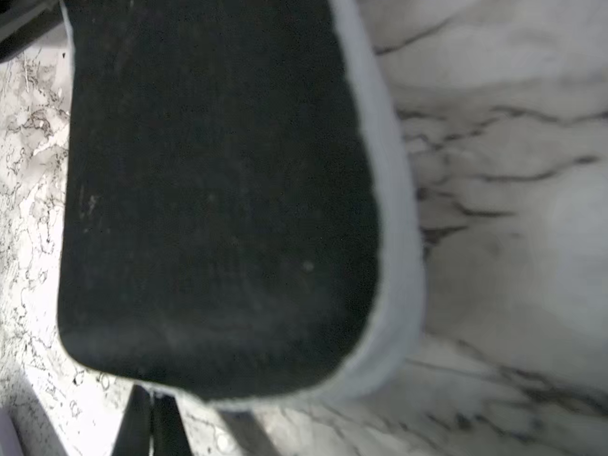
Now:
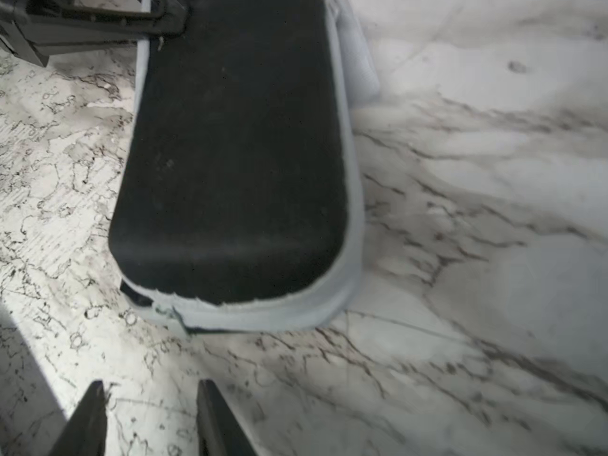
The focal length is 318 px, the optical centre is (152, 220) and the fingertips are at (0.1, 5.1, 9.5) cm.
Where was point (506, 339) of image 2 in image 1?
[564, 362]
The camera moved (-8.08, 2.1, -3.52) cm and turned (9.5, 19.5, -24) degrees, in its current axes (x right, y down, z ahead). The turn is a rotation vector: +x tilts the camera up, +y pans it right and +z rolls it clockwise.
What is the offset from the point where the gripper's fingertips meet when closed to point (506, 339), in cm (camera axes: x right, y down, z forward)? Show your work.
In image 1: (564, 362)
Lens distortion: small
Corrected for the turn = (564, 362) rotated by (-9.5, -19.5, 24) degrees = (308, 495)
Parallax in x = 308 - 506 = -198 px
Pixels from centre = 308 - 152 = 156 px
Depth = (focal length * move right - pixels from centre * move ahead) / parallax = (318 * (-8.08) - 156 * (-3.52)) / (-198) = (-2569.44 - (-549.12)) / (-198) = -2020.32 / (-198) = 10.2 cm
Right of the camera ~ 11.4 cm
Down from the camera ~ 3.6 cm
Offset = (right, down, depth) - fingertips = (11.4, 3.6, 10.2) - (0.1, 5.1, 9.5) = (11.3, -1.5, 0.7) cm
Between the fingers? no
